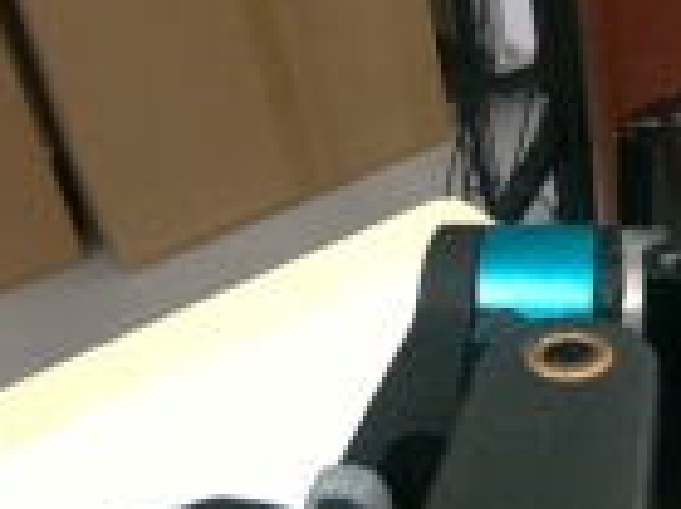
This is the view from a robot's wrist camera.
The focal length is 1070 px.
Under 200 centimetres from the camera, the point at column 335, row 310? Return a boolean. -> True
Under 100 centimetres from the camera, the point at column 129, row 296? Return a boolean. -> False
Under 100 centimetres from the camera, the point at column 36, row 85? Return a boolean. -> False
Under 210 centimetres from the camera, the point at column 291, row 296? Return a boolean. -> True
